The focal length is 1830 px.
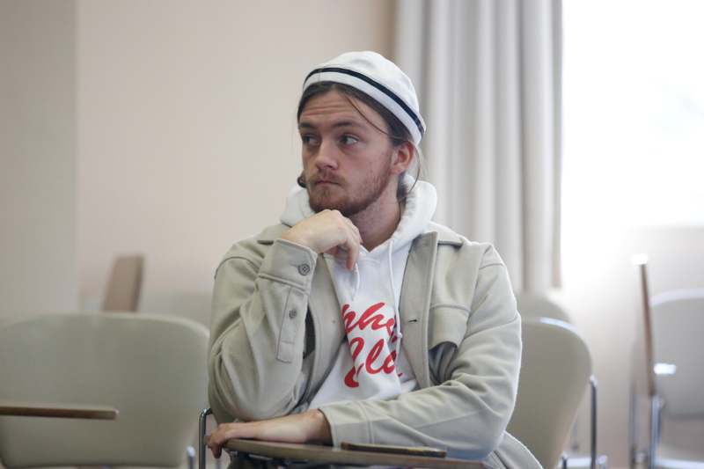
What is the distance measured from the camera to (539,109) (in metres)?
7.71

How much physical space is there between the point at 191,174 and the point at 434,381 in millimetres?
4366

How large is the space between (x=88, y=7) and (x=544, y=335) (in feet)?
13.2

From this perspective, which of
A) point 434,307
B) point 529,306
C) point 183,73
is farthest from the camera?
point 183,73

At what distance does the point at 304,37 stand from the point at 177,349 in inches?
141

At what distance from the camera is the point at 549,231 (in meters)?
7.77

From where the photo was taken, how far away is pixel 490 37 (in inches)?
307

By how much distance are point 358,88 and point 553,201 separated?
4.42 m

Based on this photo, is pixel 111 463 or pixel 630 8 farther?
pixel 630 8

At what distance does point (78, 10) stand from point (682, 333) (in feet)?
9.13

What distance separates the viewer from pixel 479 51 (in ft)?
25.4

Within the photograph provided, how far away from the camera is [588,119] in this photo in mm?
8152

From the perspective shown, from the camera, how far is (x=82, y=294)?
24.9 ft

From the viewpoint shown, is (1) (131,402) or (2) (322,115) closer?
(2) (322,115)

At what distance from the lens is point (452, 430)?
3.21 meters

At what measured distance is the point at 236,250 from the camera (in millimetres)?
3663

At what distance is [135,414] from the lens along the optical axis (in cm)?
450

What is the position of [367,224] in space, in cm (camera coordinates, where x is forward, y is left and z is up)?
(371, -3, 2)

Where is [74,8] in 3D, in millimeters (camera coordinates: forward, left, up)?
(6625, 1005, 819)

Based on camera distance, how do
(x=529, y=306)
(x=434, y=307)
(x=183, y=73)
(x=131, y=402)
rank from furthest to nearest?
(x=183, y=73), (x=529, y=306), (x=131, y=402), (x=434, y=307)

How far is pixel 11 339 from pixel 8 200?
6.00ft

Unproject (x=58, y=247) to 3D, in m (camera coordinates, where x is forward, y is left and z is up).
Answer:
(6.39, 1.02, -0.05)

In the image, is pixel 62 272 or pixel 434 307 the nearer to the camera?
pixel 434 307
